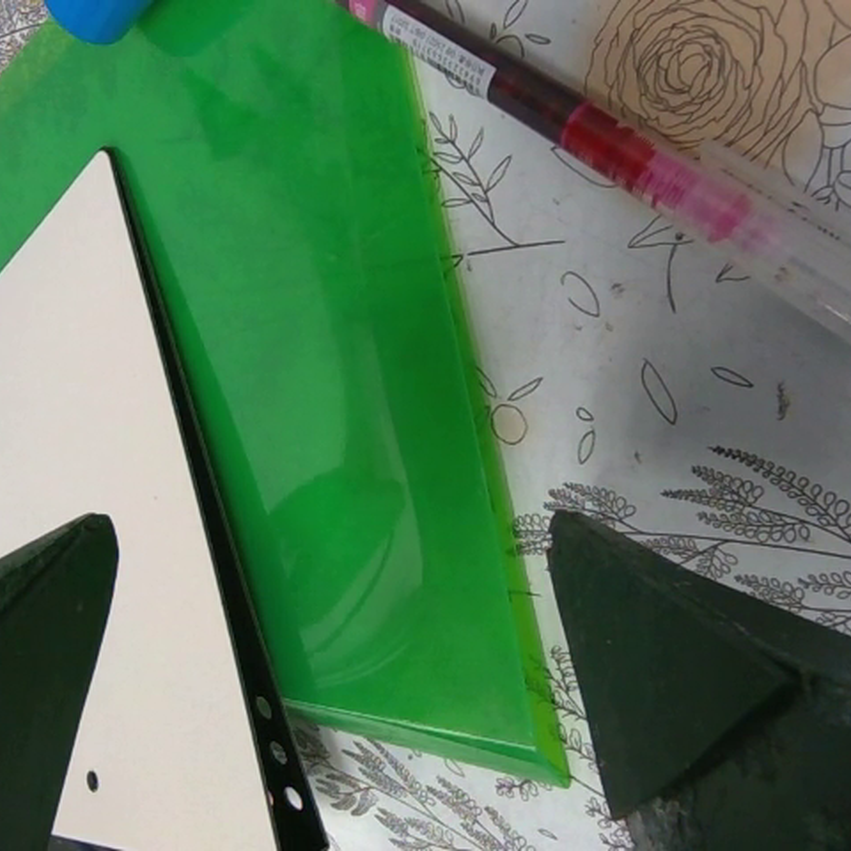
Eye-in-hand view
Looking down the gripper's axis, the fingertips are behind the green sheet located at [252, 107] by 116 millimetres.
The side offset from the fingertips to the green sheet works out to 21 millimetres left.
